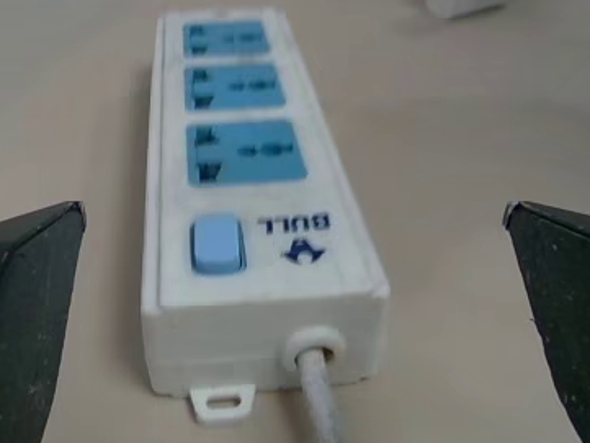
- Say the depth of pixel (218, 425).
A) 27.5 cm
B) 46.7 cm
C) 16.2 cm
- C
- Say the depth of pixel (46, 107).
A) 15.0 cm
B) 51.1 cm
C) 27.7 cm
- C
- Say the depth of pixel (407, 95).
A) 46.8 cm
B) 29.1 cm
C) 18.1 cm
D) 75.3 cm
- B
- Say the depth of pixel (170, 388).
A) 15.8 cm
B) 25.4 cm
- A
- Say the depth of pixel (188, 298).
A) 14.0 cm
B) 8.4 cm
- A
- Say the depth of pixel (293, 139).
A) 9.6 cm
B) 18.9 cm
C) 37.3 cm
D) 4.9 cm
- B
